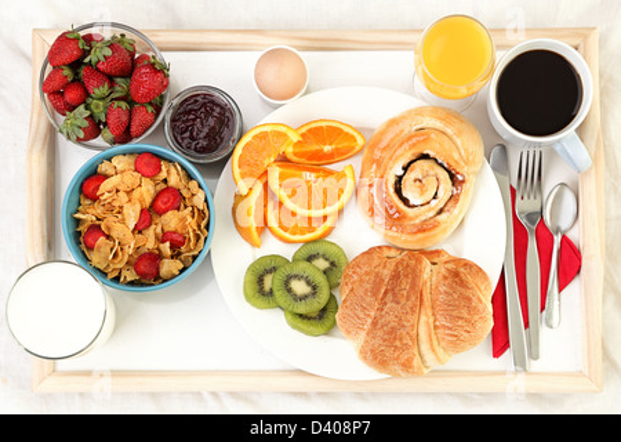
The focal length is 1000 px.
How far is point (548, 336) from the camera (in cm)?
93.5
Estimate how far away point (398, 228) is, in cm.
91.3
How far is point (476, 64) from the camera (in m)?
0.914
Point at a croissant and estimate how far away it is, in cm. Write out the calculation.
Pixel: (413, 308)
Opposite edges: (338, 310), (490, 305)
Apparent size = √((490 - 338)² + (310 - 305)²) = 152 px
Physical size ≈ 13.4 cm
Distance from the camera = focal length × physical size / apparent size = 1000 × 13.4 / 152 = 88.2 cm
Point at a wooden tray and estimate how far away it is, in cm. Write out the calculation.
Pixel: (300, 377)
Opposite edges: (31, 220), (602, 245)
Apparent size = √((602 - 31)² + (245 - 220)²) = 572 px
Physical size ≈ 53.6 cm
Distance from the camera = focal length × physical size / apparent size = 1000 × 53.6 / 572 = 93.7 cm
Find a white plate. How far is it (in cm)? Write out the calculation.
Pixel: (347, 234)
Opposite edges: (244, 328), (424, 104)
Apparent size = √((424 - 244)² + (328 - 104)²) = 287 px
Physical size ≈ 26.5 cm
Distance from the camera = focal length × physical size / apparent size = 1000 × 26.5 / 287 = 92.3 cm
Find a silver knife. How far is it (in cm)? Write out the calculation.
Pixel: (509, 263)
Opposite edges: (498, 144), (520, 368)
Apparent size = √((520 - 498)² + (368 - 144)²) = 225 px
Physical size ≈ 20.8 cm
Distance from the camera = focal length × physical size / apparent size = 1000 × 20.8 / 225 = 92.4 cm
